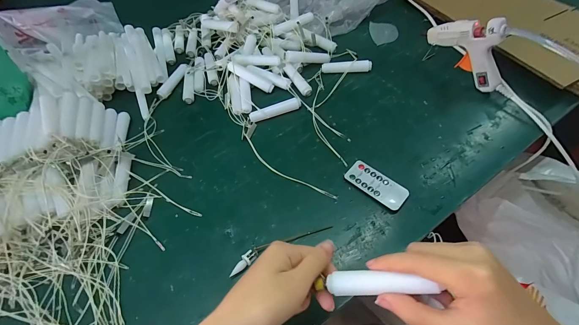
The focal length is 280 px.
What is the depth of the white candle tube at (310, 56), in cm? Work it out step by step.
Edges: (284, 56), (330, 59)
Real size across the line of sight ≈ 8.6 cm
Apparent size = √((330 − 284)² + (59 − 56)²) = 46 px
Depth = focal length × real size / apparent size = 280 × 8.6 / 46 = 52.3 cm
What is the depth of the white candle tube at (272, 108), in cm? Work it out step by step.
Edges: (249, 118), (300, 101)
Real size across the line of sight ≈ 9.0 cm
Apparent size = √((300 − 249)² + (118 − 101)²) = 54 px
Depth = focal length × real size / apparent size = 280 × 9.0 / 54 = 46.7 cm
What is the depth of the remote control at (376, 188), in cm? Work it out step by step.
Edges: (350, 167), (403, 203)
Real size across the line of sight ≈ 8.8 cm
Apparent size = √((403 − 350)² + (203 − 167)²) = 64 px
Depth = focal length × real size / apparent size = 280 × 8.8 / 64 = 38.5 cm
